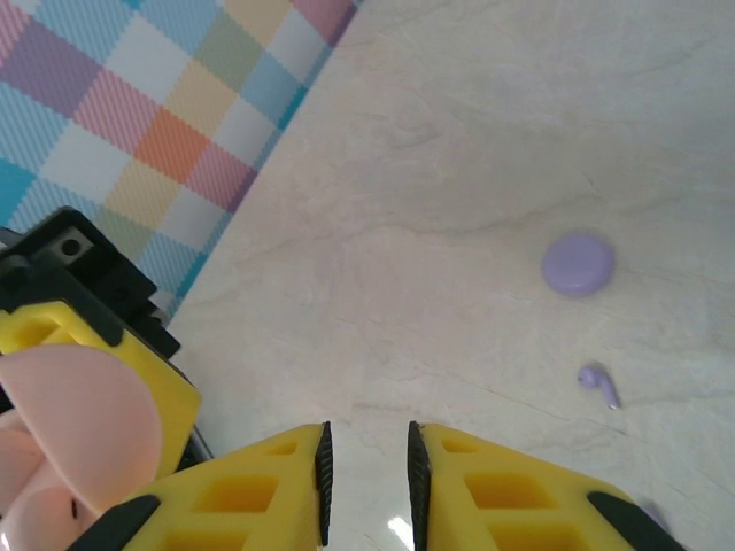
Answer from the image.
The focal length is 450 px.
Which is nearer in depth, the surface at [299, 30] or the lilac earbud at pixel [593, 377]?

The lilac earbud at pixel [593, 377].

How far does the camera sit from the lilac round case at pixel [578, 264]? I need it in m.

0.338 m.

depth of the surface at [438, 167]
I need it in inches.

19.5 in.

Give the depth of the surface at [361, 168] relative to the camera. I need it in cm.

58.0 cm.

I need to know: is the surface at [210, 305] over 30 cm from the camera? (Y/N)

Y.

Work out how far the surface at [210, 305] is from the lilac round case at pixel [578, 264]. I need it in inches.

20.5 in.

